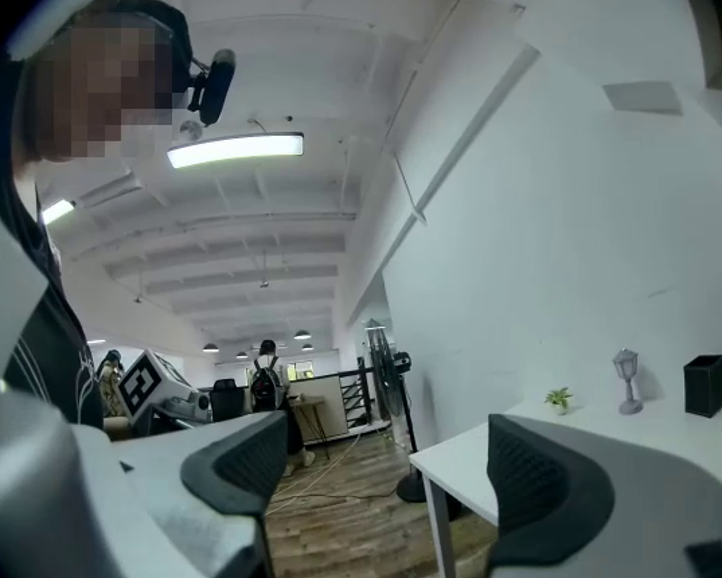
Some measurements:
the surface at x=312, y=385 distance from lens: 2.64 metres.
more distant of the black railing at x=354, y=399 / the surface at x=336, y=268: The surface at x=336, y=268.
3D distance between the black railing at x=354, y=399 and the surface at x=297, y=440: 1.45 metres.
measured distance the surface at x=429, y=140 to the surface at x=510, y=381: 1.53 metres.
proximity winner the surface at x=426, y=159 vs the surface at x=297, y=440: The surface at x=426, y=159.
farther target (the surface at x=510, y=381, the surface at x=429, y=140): The surface at x=429, y=140.
